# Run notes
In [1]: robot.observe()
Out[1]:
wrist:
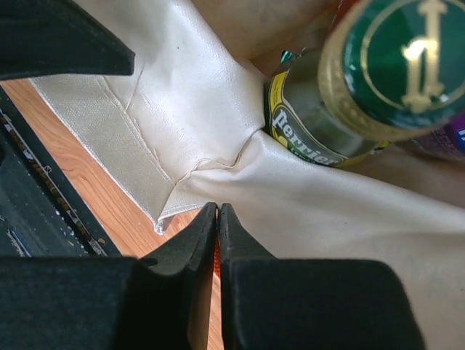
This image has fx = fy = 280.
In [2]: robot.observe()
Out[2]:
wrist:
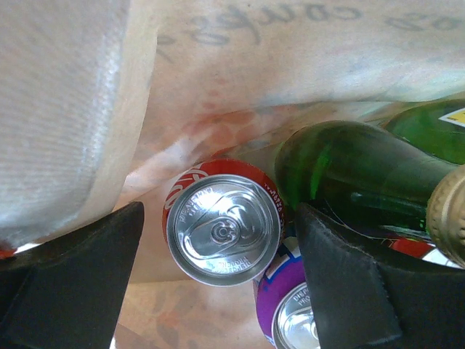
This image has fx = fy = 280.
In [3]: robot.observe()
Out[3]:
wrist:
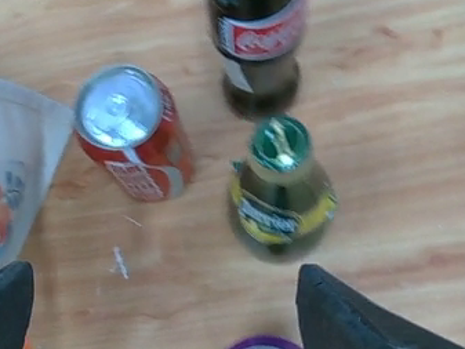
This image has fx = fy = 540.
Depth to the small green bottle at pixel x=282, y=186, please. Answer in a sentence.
The small green bottle at pixel x=282, y=186 is at a depth of 250 mm.
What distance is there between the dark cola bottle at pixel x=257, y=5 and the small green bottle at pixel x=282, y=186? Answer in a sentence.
Measured in 3D, the distance from the dark cola bottle at pixel x=257, y=5 to the small green bottle at pixel x=282, y=186 is 98 mm.
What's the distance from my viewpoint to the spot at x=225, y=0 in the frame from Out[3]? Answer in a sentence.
The estimated depth of the spot at x=225, y=0 in the frame from Out[3] from the camera is 284 mm.
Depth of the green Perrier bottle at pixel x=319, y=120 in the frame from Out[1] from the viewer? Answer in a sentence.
The estimated depth of the green Perrier bottle at pixel x=319, y=120 in the frame from Out[1] from the camera is 98 mm.
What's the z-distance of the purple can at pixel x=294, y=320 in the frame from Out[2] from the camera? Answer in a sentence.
The purple can at pixel x=294, y=320 in the frame from Out[2] appears at a camera distance of 131 mm.
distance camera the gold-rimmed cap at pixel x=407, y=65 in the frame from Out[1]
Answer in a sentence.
The gold-rimmed cap at pixel x=407, y=65 in the frame from Out[1] has a depth from the camera of 61 mm.
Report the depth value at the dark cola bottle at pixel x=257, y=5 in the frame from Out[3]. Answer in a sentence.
Looking through the camera, the dark cola bottle at pixel x=257, y=5 in the frame from Out[3] is about 282 mm away.
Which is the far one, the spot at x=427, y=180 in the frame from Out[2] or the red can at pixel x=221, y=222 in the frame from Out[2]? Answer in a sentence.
Looking at the spot at x=427, y=180 in the frame from Out[2] and the red can at pixel x=221, y=222 in the frame from Out[2], the one further back is the red can at pixel x=221, y=222 in the frame from Out[2].
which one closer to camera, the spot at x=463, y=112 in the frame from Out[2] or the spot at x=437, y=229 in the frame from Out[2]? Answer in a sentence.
Between the spot at x=463, y=112 in the frame from Out[2] and the spot at x=437, y=229 in the frame from Out[2], the one that comes first in depth is the spot at x=437, y=229 in the frame from Out[2].
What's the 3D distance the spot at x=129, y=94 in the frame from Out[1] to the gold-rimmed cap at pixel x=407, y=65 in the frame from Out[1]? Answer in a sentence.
The estimated distance from the gold-rimmed cap at pixel x=407, y=65 in the frame from Out[1] to the spot at x=129, y=94 in the frame from Out[1] is 136 mm.
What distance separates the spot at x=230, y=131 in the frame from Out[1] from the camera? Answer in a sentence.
The spot at x=230, y=131 in the frame from Out[1] lies at roughly 140 mm from the camera.
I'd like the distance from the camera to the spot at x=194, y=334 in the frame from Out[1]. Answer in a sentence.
The spot at x=194, y=334 in the frame from Out[1] is at a depth of 70 mm.
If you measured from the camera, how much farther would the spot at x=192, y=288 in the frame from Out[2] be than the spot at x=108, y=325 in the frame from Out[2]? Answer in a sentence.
Relative to the camera, the spot at x=192, y=288 in the frame from Out[2] is deeper than the spot at x=108, y=325 in the frame from Out[2] by 135 mm.
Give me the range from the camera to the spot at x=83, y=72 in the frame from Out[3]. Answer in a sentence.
The spot at x=83, y=72 in the frame from Out[3] appears at a camera distance of 455 mm.
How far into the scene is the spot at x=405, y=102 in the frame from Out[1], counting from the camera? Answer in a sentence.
The image puts the spot at x=405, y=102 in the frame from Out[1] at a depth of 65 mm.
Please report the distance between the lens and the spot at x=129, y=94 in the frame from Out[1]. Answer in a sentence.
The distance from the camera to the spot at x=129, y=94 in the frame from Out[1] comes out to 156 mm.
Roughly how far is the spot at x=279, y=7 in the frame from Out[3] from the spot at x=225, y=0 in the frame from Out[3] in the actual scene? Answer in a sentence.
Measured in 3D, the distance from the spot at x=279, y=7 in the frame from Out[3] to the spot at x=225, y=0 in the frame from Out[3] is 29 mm.
